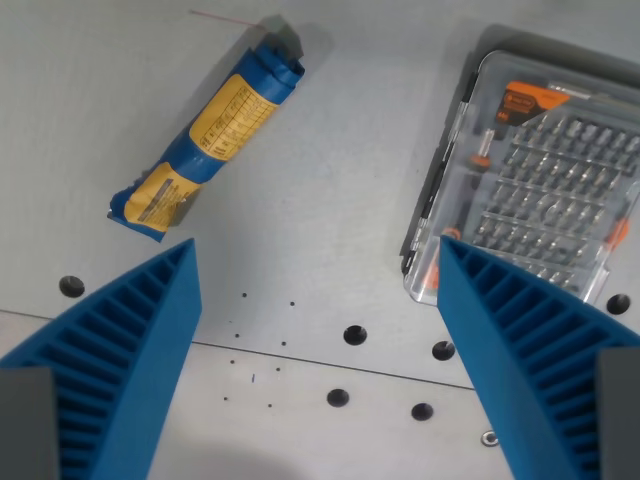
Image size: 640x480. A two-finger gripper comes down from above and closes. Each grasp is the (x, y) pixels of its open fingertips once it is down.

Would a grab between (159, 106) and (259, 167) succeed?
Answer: Yes

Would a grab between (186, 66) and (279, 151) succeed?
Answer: Yes

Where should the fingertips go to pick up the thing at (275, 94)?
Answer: [[171, 113], [240, 168]]

